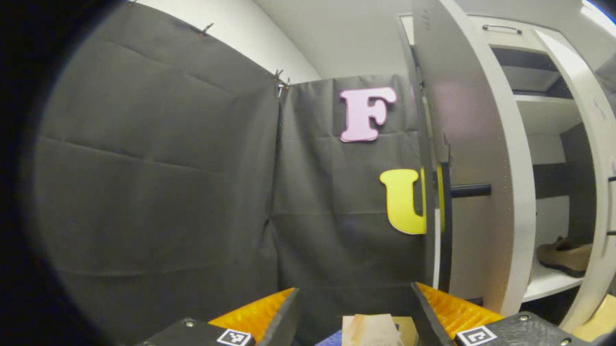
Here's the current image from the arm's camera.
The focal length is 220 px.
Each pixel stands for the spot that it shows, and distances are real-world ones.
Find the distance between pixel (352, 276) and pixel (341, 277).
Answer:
5.7 cm.
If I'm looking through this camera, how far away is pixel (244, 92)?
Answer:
107.7 cm.
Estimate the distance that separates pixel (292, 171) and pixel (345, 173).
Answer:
27.7 cm.
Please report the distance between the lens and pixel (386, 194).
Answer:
96.9 cm.
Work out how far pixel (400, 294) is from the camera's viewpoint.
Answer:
82.8 cm.
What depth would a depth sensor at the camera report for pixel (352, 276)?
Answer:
91.9 cm.
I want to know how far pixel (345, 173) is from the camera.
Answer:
106.0 cm.
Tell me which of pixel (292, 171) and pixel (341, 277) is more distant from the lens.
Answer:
Pixel (292, 171).
